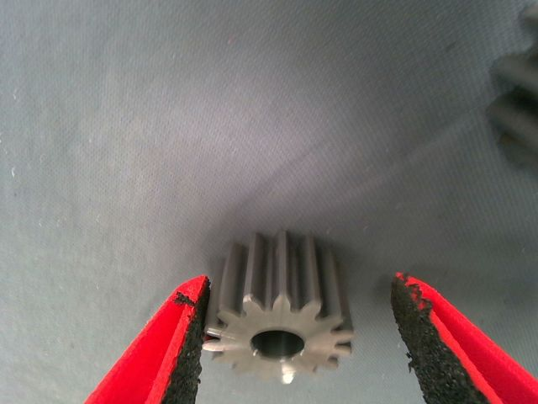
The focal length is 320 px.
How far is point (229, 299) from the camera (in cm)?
7.9
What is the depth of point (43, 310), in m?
0.119
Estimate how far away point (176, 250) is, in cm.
10.3
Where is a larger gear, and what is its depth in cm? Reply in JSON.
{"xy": [519, 106], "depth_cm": 7.2}
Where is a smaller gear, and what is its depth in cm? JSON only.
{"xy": [282, 324], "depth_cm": 7.8}
